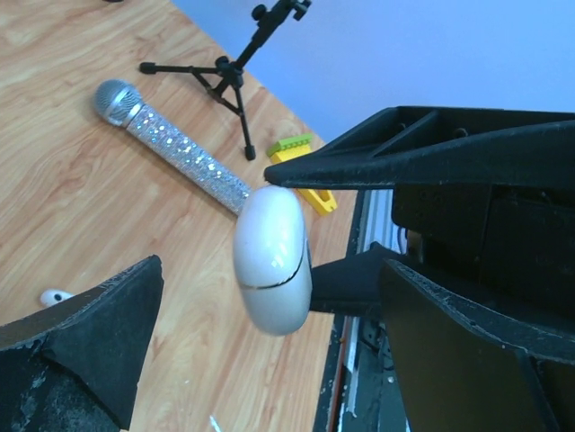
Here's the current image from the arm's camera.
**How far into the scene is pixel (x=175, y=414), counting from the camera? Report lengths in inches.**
That's 13.6 inches.

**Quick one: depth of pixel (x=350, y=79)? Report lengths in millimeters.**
It's roughly 720 millimeters from the lens.

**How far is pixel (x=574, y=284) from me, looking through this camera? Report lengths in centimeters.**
About 14.2 centimeters.

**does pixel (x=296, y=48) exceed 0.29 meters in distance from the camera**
yes

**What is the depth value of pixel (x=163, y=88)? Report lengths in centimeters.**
About 53.7 centimeters.

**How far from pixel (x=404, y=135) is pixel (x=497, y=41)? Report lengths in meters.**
That's roughly 0.608 meters.

